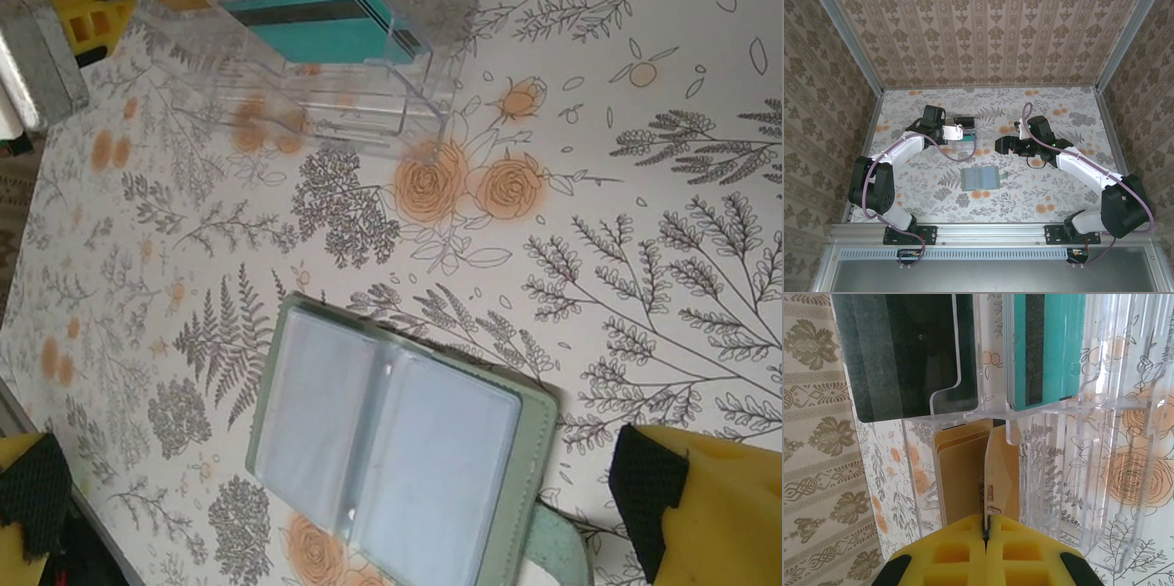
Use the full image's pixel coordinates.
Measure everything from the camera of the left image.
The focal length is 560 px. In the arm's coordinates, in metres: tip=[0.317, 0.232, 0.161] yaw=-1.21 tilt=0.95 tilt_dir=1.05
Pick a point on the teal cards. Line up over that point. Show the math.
Teal cards: pixel (323, 23)
Spot straight below the gripper: (609, 410)
Gap right in the picture ≈ -0.079 m
Gap up in the picture ≈ 0.165 m
Picture right, in the arm's axes = (cos(yaw), sin(yaw)) = (cos(-1.21), sin(-1.21)) = (0.353, -0.936)
Picture up, in the arm's axes = (-sin(yaw), cos(yaw)) = (0.936, 0.353)
Move = gap right * picture right + gap up * picture up = -0.079 * (0.353, -0.936) + 0.165 * (0.936, 0.353) = (0.127, 0.132) m
Goal = tip + move = (0.317, 0.232) + (0.127, 0.132) = (0.444, 0.364) m
Length of the move = sqrt(0.127^2 + 0.132^2) = 0.183 m
Already lined up (within 0.02 m)? 0.183 >= 0.02, so no
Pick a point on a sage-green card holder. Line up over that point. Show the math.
Sage-green card holder: pixel (401, 451)
Spot straight below the gripper: (609, 410)
Gap right in the picture ≈ -0.088 m
Gap up in the picture ≈ -0.019 m
Picture right, in the arm's axes = (cos(yaw), sin(yaw)) = (cos(-1.21), sin(-1.21)) = (0.353, -0.936)
Picture up, in the arm's axes = (-sin(yaw), cos(yaw)) = (0.936, 0.353)
Move = gap right * picture right + gap up * picture up = -0.088 * (0.353, -0.936) + (-0.019) * (0.936, 0.353) = (-0.049, 0.076) m
Goal = tip + move = (0.317, 0.232) + (-0.049, 0.076) = (0.268, 0.308) m
Length of the move = sqrt((-0.049)^2 + 0.076^2) = 0.090 m
Already lined up (within 0.02 m)? 0.090 >= 0.02, so no
